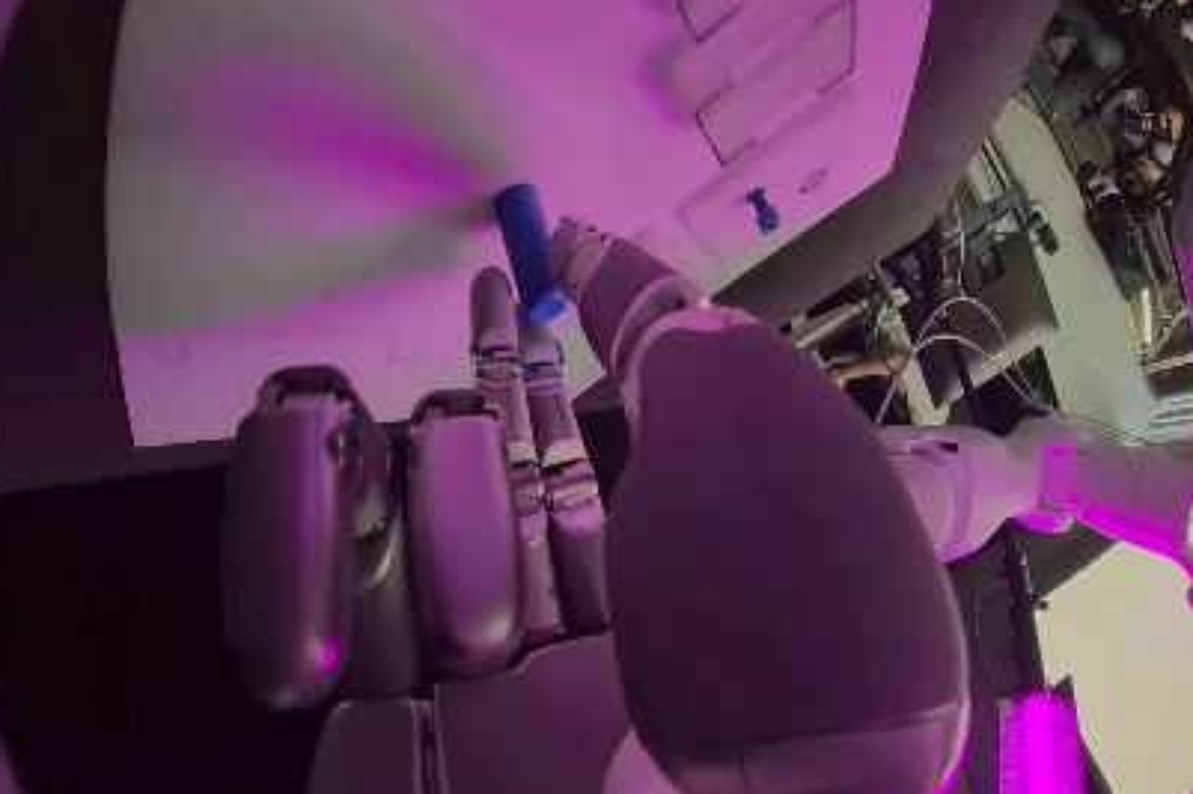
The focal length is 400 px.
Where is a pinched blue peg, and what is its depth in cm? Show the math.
Pixel: (528, 254)
Opposite edges: (511, 185), (547, 320)
Size in the image = sqrt((547 - 511)^2 + (320 - 185)^2) = 140 px
Physical size ≈ 4.6 cm
Distance = focal length * physical size / size in the image = 400 * 4.6 / 140 = 13.1 cm
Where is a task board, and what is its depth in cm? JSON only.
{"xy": [322, 43], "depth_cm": 6.4}
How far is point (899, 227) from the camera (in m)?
0.486
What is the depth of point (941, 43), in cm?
16.0
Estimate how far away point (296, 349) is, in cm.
14.5
